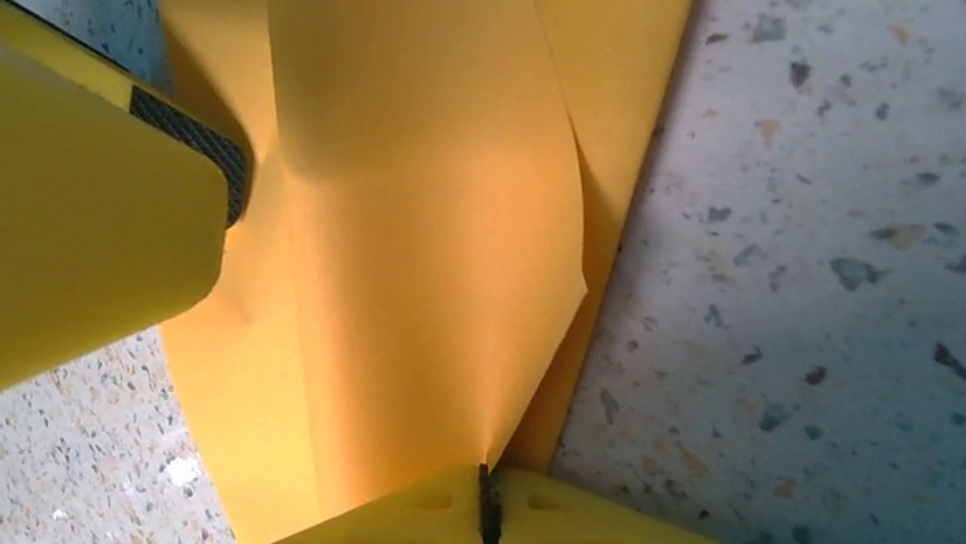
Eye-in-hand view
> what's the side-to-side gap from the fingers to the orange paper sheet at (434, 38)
0.3 inches to the left
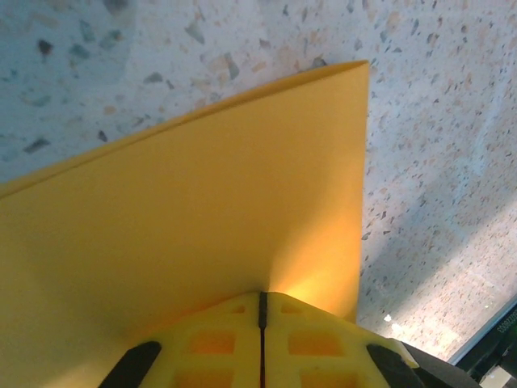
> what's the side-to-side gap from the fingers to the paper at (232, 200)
0.3 inches to the left
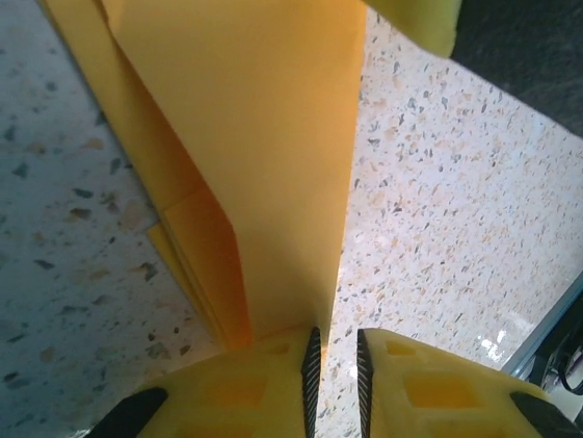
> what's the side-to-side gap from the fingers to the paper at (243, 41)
0.6 inches to the left
